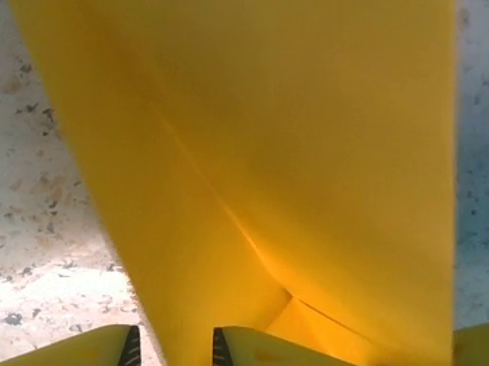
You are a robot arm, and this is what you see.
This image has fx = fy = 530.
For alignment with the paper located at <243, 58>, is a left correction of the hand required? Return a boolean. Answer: false
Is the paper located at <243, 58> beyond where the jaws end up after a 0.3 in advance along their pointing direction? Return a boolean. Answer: true
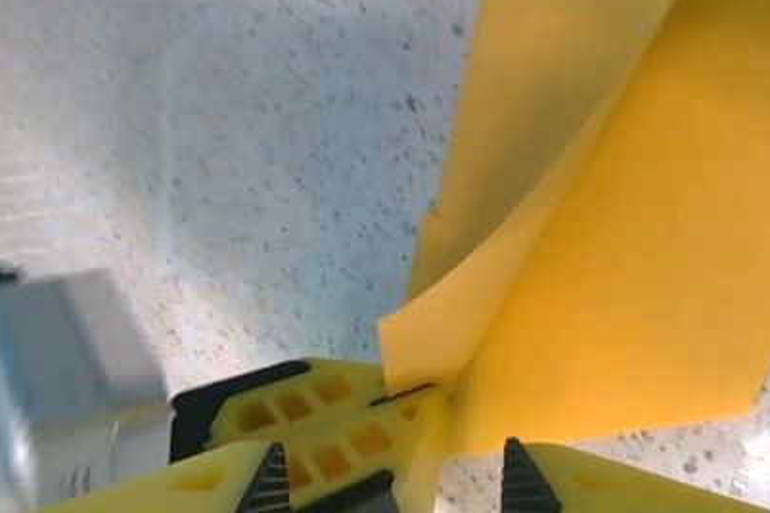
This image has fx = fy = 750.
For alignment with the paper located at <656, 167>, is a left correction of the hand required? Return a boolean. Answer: false
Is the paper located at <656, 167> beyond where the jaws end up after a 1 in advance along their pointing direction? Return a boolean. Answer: true
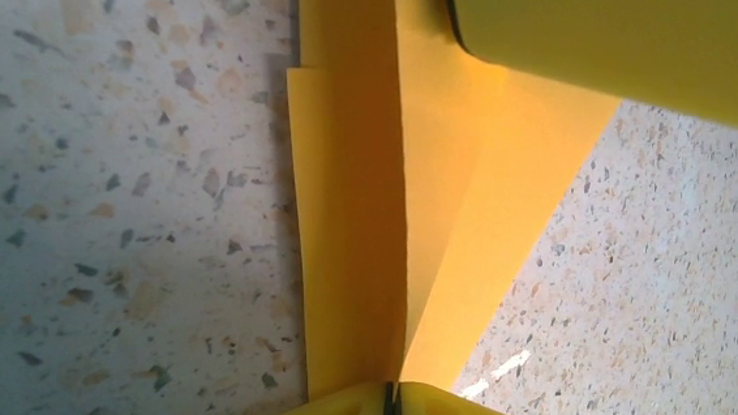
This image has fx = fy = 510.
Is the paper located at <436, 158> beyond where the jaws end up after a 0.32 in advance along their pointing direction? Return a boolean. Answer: true
